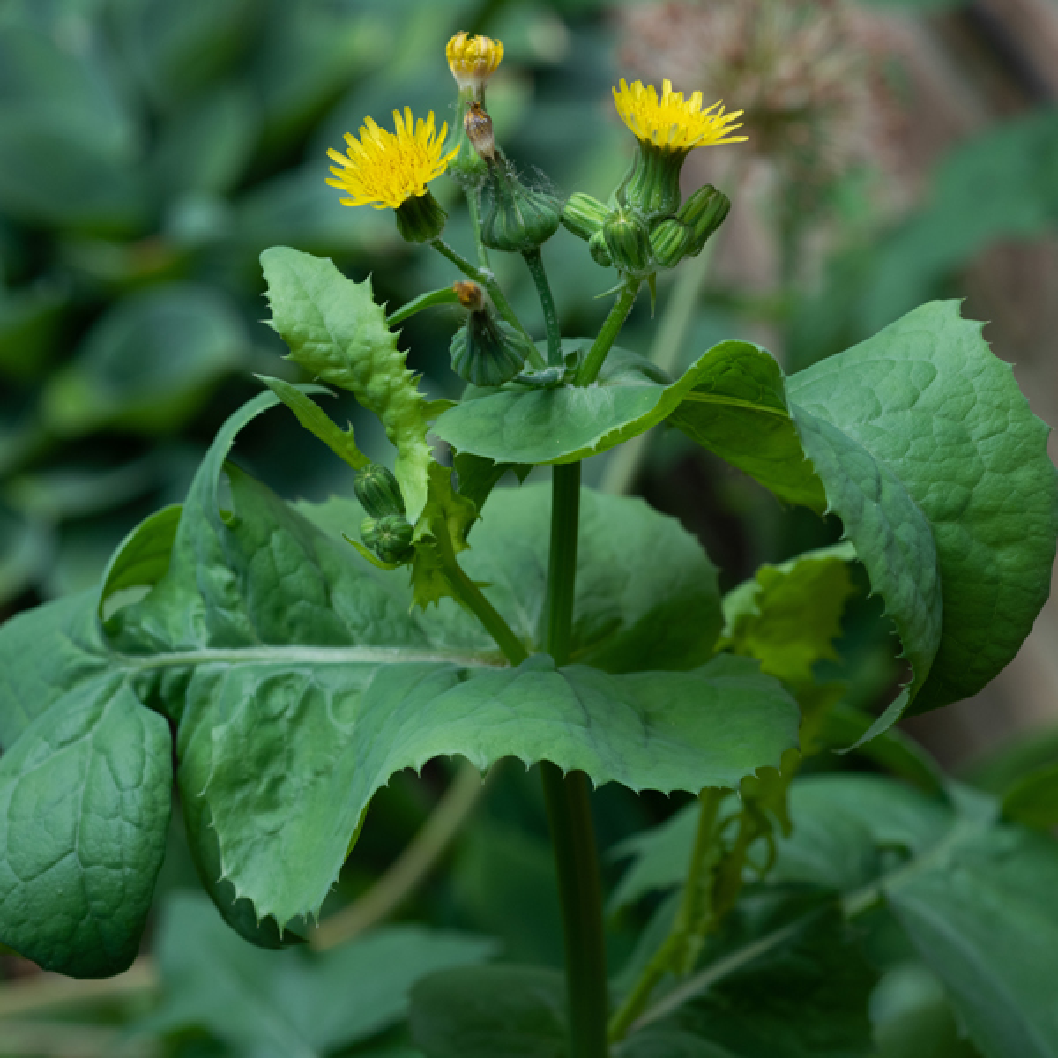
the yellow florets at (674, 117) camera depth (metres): 0.24
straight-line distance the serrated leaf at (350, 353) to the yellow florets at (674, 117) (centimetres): 6
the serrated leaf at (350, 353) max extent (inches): 2
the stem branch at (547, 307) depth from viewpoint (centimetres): 25
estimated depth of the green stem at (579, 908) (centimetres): 28
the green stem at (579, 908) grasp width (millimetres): 6
